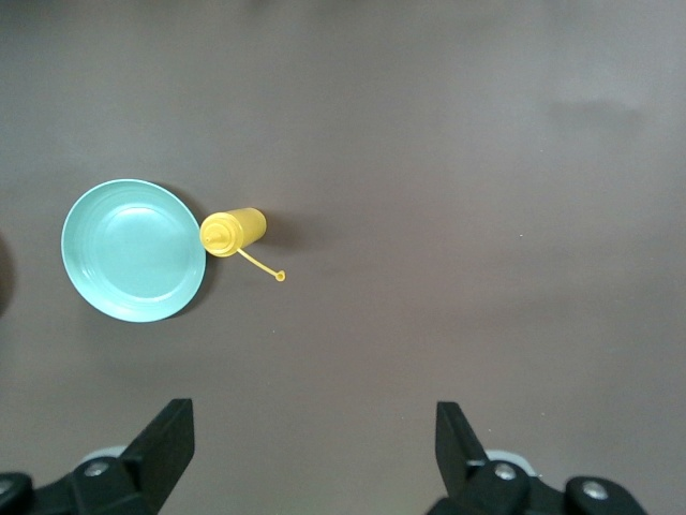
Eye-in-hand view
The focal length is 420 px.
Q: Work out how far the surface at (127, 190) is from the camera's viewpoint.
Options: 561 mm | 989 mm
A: 561 mm
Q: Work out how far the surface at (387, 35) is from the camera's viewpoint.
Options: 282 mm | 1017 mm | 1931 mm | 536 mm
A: 536 mm
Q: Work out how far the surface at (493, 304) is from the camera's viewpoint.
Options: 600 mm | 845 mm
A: 600 mm
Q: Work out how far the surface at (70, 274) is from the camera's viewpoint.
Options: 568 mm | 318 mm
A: 568 mm
